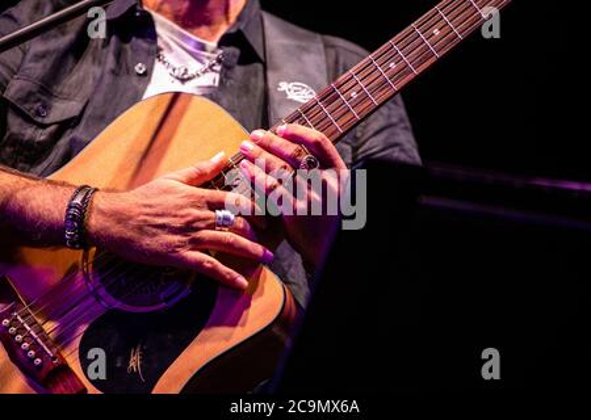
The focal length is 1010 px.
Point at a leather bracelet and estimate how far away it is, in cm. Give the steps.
Location: (78, 217)
Edges: (71, 248), (83, 185)
Size in the image = sqrt((83 - 71)^2 + (248 - 185)^2) = 64 px
Physical size: about 6.4 cm
Depth = focal length * physical size / size in the image = 1010 * 6.4 / 64 = 101.0 cm
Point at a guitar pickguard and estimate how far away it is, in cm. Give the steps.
Location: (142, 341)
Edges: (87, 376), (216, 297)
Size in the image = sqrt((216 - 87)^2 + (376 - 297)^2) = 151 px
Physical size: about 14.8 cm
Depth = focal length * physical size / size in the image = 1010 * 14.8 / 151 = 99.0 cm
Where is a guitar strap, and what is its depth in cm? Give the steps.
Location: (292, 66)
Edges: (290, 24), (293, 110)
Size in the image = sqrt((293 - 290)^2 + (110 - 24)^2) = 86 px
Physical size: about 11.0 cm
Depth = focal length * physical size / size in the image = 1010 * 11.0 / 86 = 129.2 cm
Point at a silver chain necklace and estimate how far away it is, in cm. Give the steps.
Location: (185, 71)
Edges: (159, 62), (221, 63)
Size in the image = sqrt((221 - 159)^2 + (63 - 62)^2) = 62 px
Physical size: about 7.5 cm
Depth = focal length * physical size / size in the image = 1010 * 7.5 / 62 = 122.2 cm
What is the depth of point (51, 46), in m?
1.215
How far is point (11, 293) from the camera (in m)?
1.010
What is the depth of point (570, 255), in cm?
76.6
